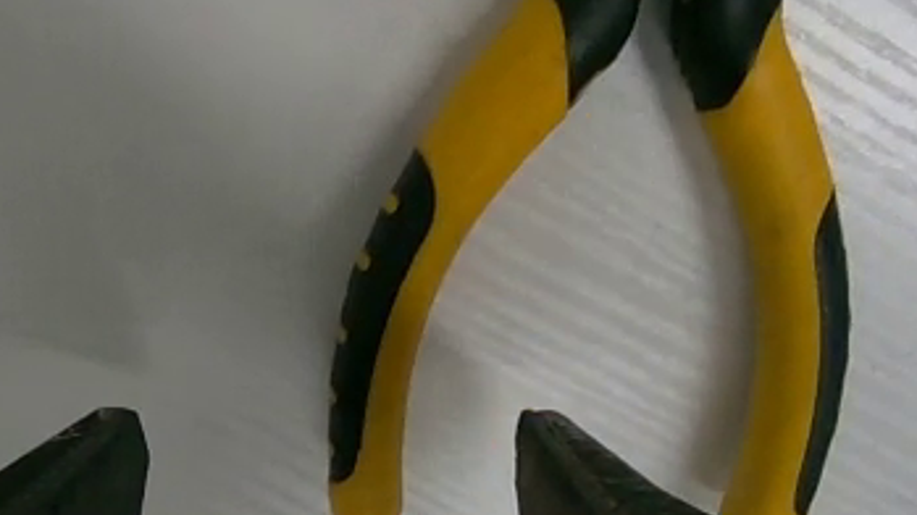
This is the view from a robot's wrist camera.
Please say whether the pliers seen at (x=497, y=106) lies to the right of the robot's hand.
Yep
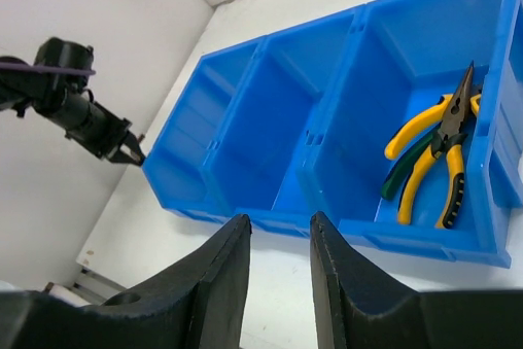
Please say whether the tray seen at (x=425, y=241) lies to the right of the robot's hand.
Yep
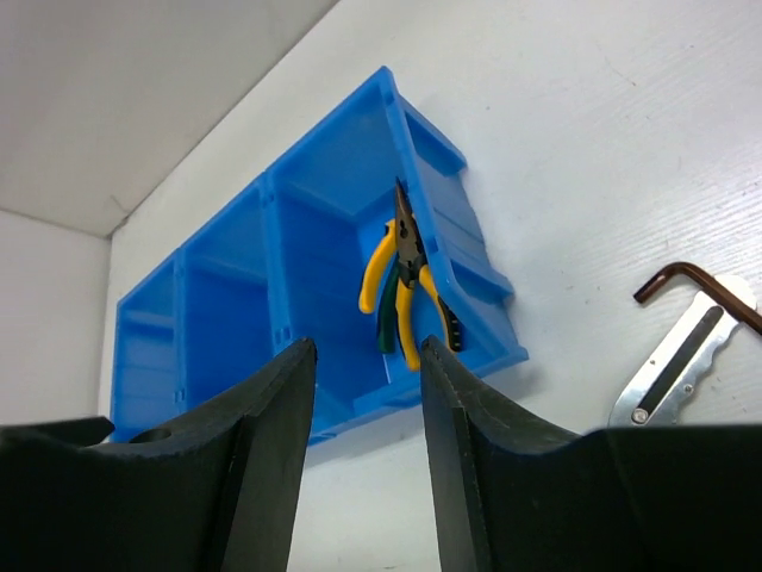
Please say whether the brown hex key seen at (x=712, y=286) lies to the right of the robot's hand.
Yep
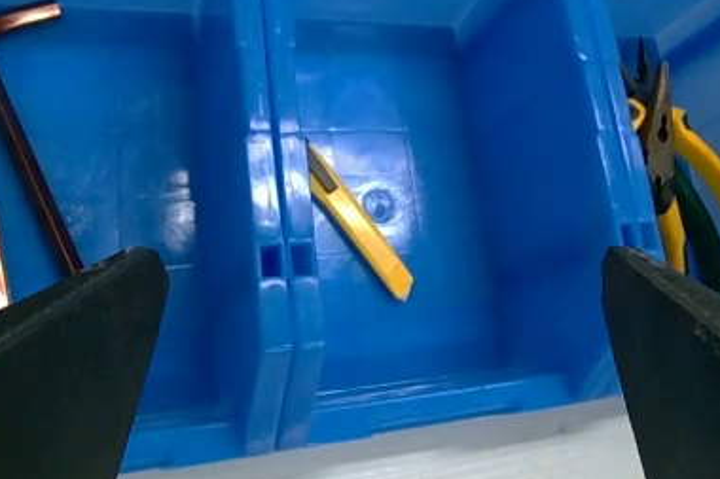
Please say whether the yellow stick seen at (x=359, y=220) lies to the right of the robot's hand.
Nope
